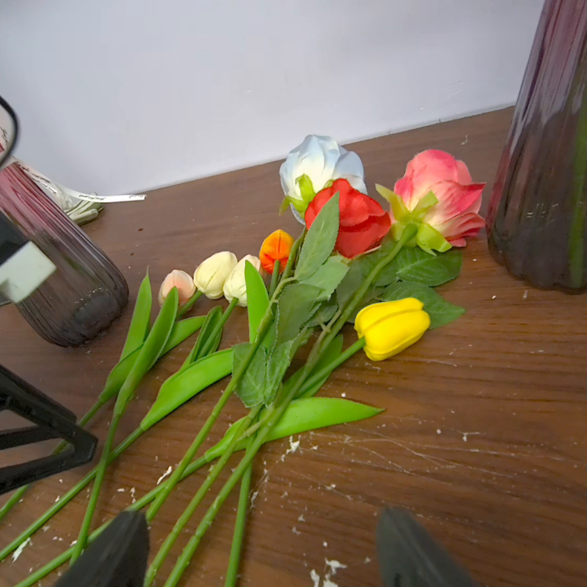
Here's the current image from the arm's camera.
<question>If objects are stored in an array ordered by image column, with index 0 at the left, which gets index 0: the orange tulip @ (274,248) or the yellow tulip @ (391,324)?</question>
<answer>the orange tulip</answer>
<question>During a right-to-left gripper sweep in the camera's view, is the yellow tulip @ (391,324) reached after or before the gripper's present spot?</question>
<answer>before</answer>
